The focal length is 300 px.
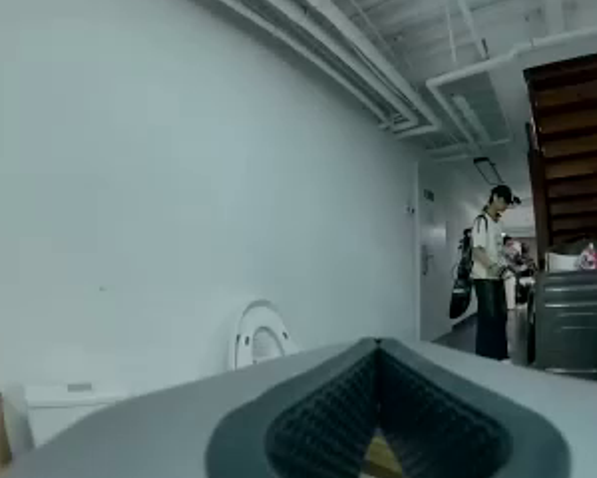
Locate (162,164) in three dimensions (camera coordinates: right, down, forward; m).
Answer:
(-0.615, -0.314, 1.310)

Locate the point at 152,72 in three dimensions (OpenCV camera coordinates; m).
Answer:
(-0.708, -0.730, 1.246)

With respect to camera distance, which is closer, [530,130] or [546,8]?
[546,8]

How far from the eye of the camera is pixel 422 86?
2272mm

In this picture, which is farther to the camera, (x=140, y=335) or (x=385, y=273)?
(x=385, y=273)

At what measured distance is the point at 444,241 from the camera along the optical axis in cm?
364.0

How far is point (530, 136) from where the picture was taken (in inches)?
96.86

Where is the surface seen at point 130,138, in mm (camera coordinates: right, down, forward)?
(-730, -400, 1209)

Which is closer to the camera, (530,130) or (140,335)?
(140,335)

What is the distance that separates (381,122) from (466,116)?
818 millimetres

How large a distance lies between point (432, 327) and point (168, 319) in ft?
9.483

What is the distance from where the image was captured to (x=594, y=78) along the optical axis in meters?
1.432

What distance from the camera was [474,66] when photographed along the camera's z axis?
1632 mm

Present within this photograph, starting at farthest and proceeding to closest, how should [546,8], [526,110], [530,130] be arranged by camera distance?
[530,130], [526,110], [546,8]

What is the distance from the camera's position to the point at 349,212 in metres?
2.238

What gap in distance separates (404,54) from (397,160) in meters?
1.076

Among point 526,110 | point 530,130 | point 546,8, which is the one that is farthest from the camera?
point 530,130

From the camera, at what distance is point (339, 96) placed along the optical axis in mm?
2198

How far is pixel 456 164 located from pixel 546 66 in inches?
91.03

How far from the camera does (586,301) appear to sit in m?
1.214

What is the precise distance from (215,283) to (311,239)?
0.694m

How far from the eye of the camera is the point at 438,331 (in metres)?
3.328

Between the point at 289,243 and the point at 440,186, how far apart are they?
276.8 centimetres
